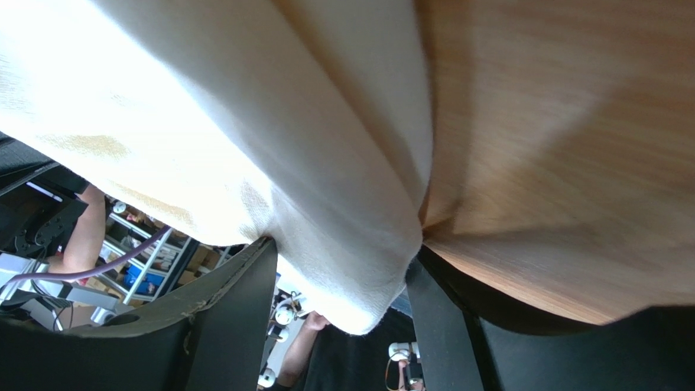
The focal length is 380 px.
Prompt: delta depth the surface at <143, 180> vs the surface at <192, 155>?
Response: approx. 0.026 m

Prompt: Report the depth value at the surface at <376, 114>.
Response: approx. 0.067 m

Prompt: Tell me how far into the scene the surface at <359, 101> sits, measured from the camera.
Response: approx. 0.066 m

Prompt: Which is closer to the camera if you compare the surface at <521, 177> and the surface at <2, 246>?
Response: the surface at <521, 177>

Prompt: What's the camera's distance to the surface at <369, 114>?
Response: approx. 0.068 m

